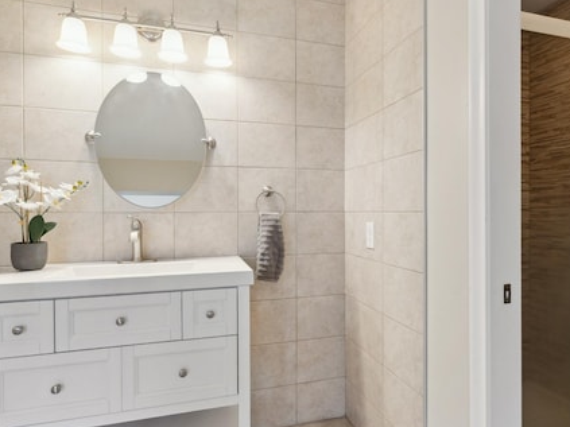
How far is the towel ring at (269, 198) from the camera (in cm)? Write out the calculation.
Edges: (255, 202), (285, 202)
Physical size: about 15.3 cm
Apparent size = 285 - 255 = 30 px
Focal length: about 370 px
Depth = focal length * physical size / apparent size = 370 * 15.3 / 30 = 188.7 cm
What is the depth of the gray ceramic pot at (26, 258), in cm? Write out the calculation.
Edges: (9, 255), (48, 255)
Physical size: about 14.7 cm
Apparent size = 48 - 9 = 39 px
Depth = focal length * physical size / apparent size = 370 * 14.7 / 39 = 139.5 cm
